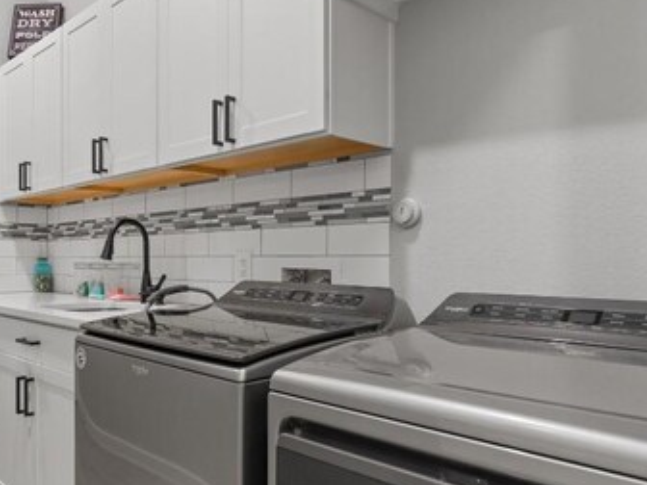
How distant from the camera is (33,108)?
2.63 m

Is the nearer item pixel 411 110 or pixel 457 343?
pixel 457 343

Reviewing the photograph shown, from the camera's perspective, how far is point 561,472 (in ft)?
2.40

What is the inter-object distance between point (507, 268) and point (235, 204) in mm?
987

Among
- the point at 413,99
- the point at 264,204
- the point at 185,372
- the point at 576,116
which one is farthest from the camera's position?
the point at 264,204

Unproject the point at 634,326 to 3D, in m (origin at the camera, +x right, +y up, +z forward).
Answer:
(0.57, -0.16, 1.21)

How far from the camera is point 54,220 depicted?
3.12 meters

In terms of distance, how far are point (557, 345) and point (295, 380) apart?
52cm

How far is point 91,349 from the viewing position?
4.62 ft

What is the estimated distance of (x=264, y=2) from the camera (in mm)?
1599

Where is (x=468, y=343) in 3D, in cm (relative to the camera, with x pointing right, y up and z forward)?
(27, -20, 120)

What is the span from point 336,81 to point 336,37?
108mm

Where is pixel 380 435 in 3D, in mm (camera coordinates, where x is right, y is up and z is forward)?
(79, -289, 884)

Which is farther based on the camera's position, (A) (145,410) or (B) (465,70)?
(B) (465,70)

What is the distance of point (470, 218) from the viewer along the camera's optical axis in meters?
1.55

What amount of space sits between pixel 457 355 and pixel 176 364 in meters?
0.56

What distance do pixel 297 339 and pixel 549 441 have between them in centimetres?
58

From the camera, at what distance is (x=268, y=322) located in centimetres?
151

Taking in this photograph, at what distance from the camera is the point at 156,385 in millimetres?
1221

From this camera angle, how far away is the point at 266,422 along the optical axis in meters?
1.10

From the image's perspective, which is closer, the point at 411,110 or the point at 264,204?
the point at 411,110

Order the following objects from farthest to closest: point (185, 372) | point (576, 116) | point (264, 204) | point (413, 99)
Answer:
point (264, 204) → point (413, 99) → point (576, 116) → point (185, 372)

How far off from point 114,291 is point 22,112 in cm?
106
